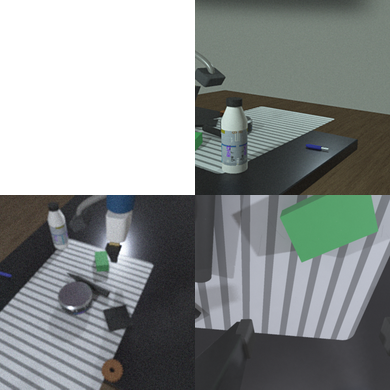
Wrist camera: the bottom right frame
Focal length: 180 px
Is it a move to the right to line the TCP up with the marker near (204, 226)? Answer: Nope.
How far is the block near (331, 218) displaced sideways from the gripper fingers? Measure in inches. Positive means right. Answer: +0.4
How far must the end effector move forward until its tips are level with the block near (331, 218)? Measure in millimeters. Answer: 48
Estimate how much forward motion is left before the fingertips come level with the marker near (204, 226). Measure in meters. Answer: 0.056
